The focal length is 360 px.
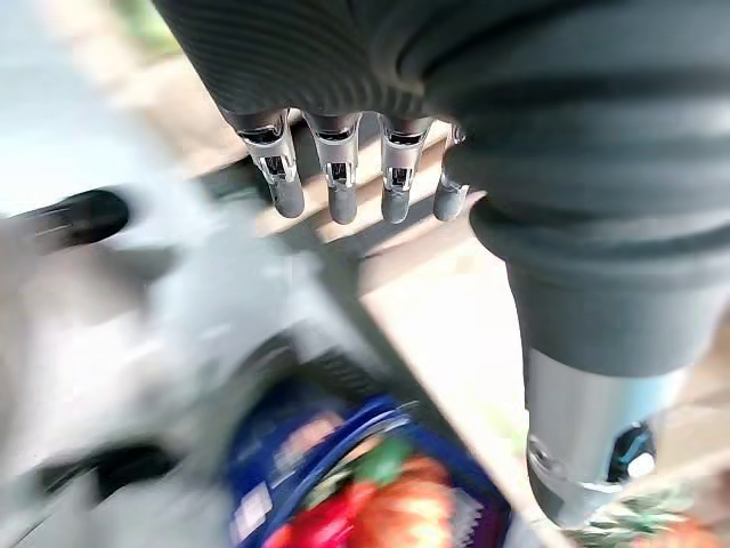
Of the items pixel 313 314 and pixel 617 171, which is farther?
pixel 313 314

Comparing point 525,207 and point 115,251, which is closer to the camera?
point 525,207

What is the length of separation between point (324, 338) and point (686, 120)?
0.724 m

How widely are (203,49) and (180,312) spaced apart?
2.124ft

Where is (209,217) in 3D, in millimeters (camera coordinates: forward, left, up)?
(637, 291, 139)

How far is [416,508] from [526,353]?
0.615m

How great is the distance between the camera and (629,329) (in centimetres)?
6.2

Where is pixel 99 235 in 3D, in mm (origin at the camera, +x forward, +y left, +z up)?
(543, 414, 91)

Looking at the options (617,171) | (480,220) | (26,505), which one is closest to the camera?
(617,171)

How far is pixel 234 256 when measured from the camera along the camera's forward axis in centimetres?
66.9

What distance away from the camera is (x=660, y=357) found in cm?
6.3

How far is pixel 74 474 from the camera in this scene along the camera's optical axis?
1.920ft

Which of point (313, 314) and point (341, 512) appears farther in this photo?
point (313, 314)

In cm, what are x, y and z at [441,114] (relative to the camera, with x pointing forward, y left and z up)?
(6.4, -1.2, 3.2)

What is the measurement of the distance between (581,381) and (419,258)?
22.8cm

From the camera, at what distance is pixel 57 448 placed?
567mm

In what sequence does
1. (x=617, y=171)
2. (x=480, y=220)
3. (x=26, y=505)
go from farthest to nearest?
(x=26, y=505) > (x=480, y=220) > (x=617, y=171)

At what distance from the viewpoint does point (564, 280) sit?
62 mm

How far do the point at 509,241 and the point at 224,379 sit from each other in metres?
0.721

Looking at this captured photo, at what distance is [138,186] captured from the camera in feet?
1.897

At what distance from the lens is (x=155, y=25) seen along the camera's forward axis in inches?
6.25

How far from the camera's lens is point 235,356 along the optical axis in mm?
696

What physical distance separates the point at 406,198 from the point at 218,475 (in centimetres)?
74.7
